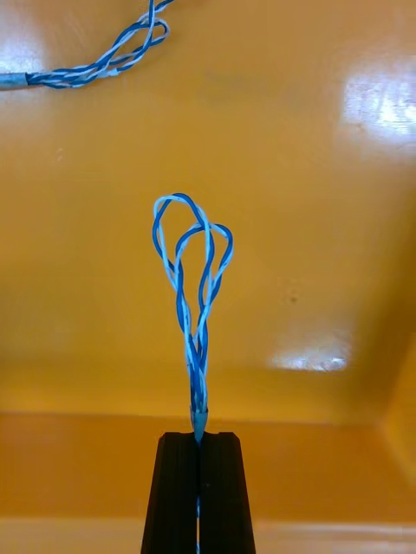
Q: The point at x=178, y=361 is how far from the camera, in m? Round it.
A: 0.21 metres
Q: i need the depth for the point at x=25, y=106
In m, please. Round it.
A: 0.15 metres
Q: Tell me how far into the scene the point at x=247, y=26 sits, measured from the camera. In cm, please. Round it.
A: 15 centimetres
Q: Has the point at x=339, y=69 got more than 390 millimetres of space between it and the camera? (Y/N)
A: N
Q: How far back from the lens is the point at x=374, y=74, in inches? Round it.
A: 6 inches
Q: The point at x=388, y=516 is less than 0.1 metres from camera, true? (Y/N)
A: N
